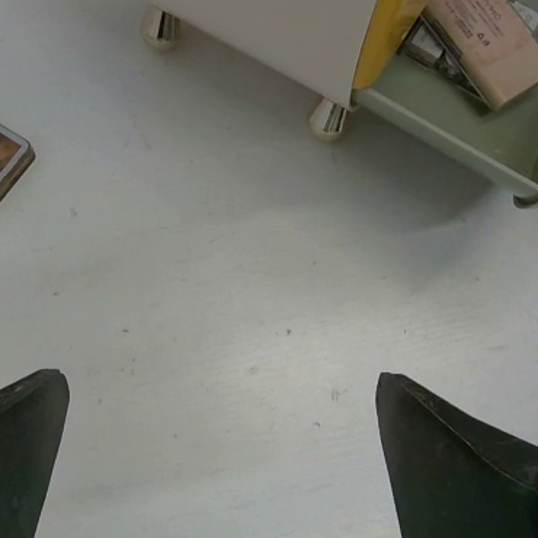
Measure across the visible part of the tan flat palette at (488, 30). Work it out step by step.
Physical span ~ 4.6 cm
Edges: (454, 57), (515, 10)
Span in the image = sqrt((515 - 454)**2 + (57 - 10)**2) = 77 px
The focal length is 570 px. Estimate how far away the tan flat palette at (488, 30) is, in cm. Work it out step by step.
Distance = focal length * physical span / span in the image = 570 * 4.6 / 77 = 34.1 cm
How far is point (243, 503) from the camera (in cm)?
31.2
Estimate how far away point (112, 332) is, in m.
0.332
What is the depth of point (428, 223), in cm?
35.5
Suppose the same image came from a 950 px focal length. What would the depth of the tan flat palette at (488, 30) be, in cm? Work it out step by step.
Distance = focal length * physical span / span in the image = 950 * 4.6 / 77 = 56.8 cm
